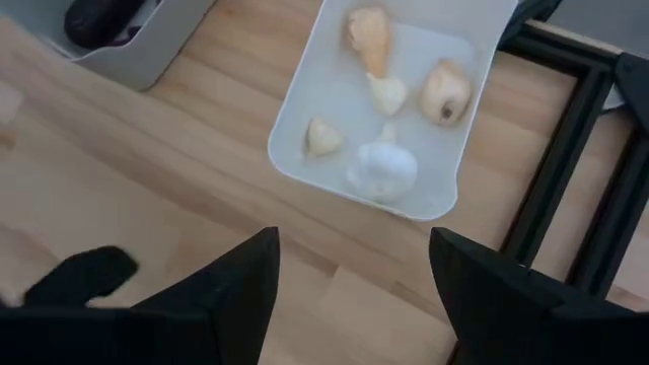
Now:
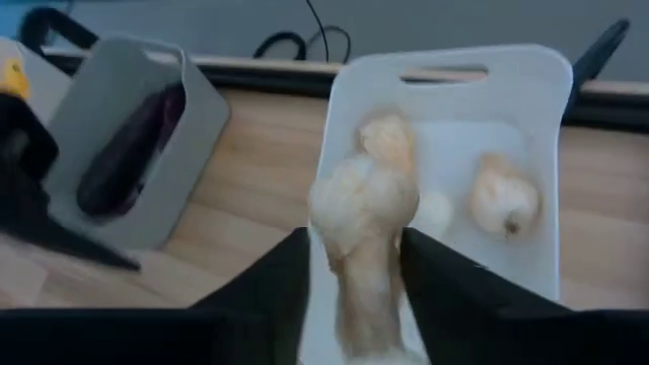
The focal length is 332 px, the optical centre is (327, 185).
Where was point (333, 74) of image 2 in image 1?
out of view
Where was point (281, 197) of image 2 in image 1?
[268, 64]
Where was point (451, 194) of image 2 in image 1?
[409, 86]
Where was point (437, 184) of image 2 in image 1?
[400, 76]
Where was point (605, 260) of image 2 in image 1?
[502, 152]
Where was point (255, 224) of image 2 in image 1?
[240, 84]
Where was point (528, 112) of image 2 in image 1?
[482, 26]
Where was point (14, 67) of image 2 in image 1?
out of view
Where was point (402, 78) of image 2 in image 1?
out of view
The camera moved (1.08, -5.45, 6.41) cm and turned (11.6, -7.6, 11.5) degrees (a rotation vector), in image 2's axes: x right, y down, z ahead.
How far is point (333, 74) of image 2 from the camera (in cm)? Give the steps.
Match in image 1: out of view, so can't triangulate
Depth: about 31.3 cm
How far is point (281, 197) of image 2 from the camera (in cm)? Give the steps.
Match in image 1: (268, 64)
Lens distortion: small
Without the rotation = (268, 64) rotated by (-11.6, 7.6, -11.5) degrees = (299, 146)
Disparity in y = 146 - 197 = -51 px
Pixels from centre = 146 - 185 = -39 px
Depth = (focal length * move down - pixels from centre * move ahead) / disparity = (332 * (-5.45) - (-39) * 6.41) / (-51) = (-1809.4 - (-249.99)) / (-51) = -1559.41 / (-51) = 30.6 cm
